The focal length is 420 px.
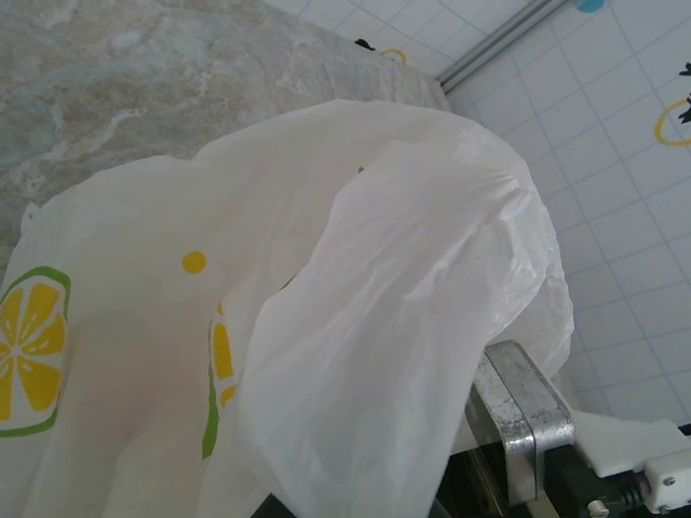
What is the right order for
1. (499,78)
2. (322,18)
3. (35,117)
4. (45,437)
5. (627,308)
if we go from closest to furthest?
(45,437), (35,117), (322,18), (627,308), (499,78)

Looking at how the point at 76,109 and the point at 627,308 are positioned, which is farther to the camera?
the point at 627,308

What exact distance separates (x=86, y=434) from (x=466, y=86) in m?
0.85

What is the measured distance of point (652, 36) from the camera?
0.64m

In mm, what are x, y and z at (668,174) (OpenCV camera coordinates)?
(496, -133, 639)

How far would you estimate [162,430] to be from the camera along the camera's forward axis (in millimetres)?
230

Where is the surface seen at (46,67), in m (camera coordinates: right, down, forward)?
(-0.210, -0.137, 0.296)

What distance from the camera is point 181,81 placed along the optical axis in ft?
1.23

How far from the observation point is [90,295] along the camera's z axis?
23.2cm

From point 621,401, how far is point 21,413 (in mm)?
813

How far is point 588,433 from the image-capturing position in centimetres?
12.3

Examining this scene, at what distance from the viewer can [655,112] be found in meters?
0.65

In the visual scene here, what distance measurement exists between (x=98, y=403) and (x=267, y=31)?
1.438 feet

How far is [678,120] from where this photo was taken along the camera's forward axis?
62.7 cm

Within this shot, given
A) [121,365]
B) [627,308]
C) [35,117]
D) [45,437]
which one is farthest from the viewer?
[627,308]

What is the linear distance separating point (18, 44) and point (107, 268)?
0.19 meters

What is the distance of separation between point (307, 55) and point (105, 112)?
11.58 inches

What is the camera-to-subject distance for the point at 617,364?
70.0cm

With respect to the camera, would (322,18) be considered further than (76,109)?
Yes

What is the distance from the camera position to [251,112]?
42.1 cm

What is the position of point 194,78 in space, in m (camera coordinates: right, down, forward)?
(-0.138, -0.168, 0.387)

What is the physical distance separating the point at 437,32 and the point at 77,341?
0.72 metres

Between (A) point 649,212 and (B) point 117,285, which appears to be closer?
(B) point 117,285
